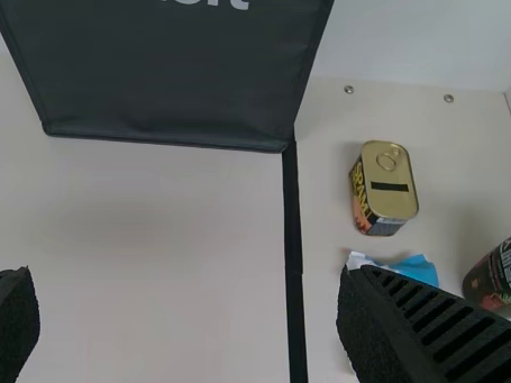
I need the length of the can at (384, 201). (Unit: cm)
10.6
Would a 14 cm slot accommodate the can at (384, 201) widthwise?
yes
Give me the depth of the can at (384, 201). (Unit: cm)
46.4
